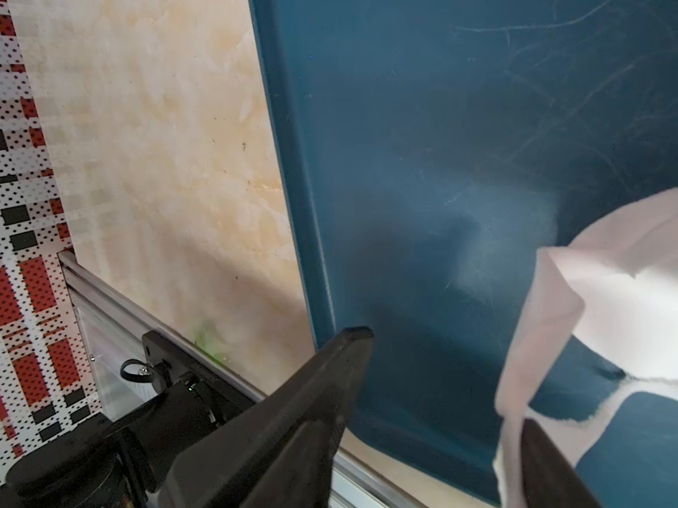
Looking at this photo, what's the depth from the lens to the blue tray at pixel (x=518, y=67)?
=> 12.6 centimeters, roughly.
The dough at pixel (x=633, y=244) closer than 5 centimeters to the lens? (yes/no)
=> no
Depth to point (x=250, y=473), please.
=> About 15.2 centimeters from the camera.
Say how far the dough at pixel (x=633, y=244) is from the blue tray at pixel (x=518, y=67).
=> About 6.8 centimeters apart.
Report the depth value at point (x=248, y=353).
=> Approximately 32.9 centimeters.
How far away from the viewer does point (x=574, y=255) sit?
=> The depth is 12.4 centimeters.
